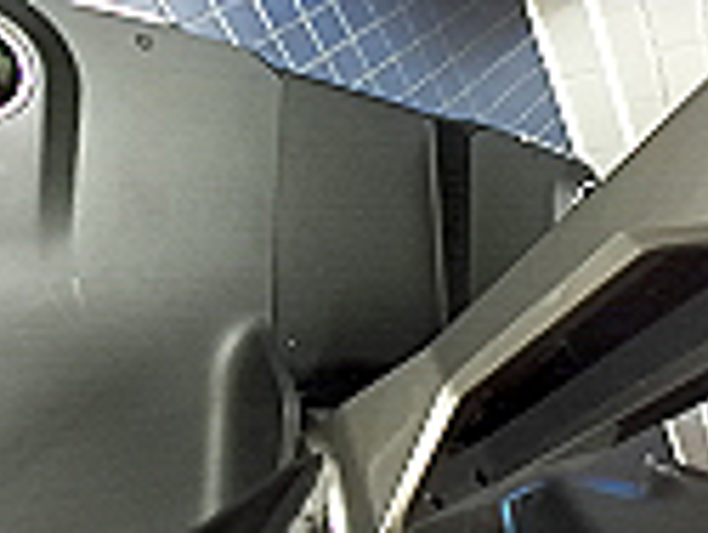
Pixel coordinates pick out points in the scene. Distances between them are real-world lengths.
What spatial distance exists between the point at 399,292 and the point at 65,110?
0.910 ft

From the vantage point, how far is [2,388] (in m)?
0.271

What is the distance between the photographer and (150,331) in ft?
1.016

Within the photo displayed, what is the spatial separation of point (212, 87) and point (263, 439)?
22.7cm

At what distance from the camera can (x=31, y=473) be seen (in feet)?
0.901

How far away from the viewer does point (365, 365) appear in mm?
426

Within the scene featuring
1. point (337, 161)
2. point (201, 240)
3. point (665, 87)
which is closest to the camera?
point (201, 240)

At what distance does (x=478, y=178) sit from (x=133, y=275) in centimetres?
30.4

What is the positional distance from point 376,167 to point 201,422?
0.258 m

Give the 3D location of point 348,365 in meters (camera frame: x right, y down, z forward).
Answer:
(-0.004, 0.082, 0.417)

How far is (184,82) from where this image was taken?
1.083 feet

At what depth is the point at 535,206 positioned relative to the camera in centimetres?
50.9

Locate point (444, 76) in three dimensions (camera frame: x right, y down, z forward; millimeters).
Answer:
(146, -304, 813)

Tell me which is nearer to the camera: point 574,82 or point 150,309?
point 150,309

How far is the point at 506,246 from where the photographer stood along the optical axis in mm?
486

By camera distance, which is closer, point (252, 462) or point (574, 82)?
point (252, 462)

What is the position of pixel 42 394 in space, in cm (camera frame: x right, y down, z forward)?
(-16.6, 6.9, 28.0)

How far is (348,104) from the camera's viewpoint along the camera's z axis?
45.2cm

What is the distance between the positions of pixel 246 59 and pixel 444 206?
0.221m

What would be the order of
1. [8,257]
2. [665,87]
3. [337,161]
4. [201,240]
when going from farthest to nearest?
1. [665,87]
2. [337,161]
3. [201,240]
4. [8,257]

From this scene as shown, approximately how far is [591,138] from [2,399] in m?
0.940

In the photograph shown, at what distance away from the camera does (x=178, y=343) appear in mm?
317

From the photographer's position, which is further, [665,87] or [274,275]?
[665,87]
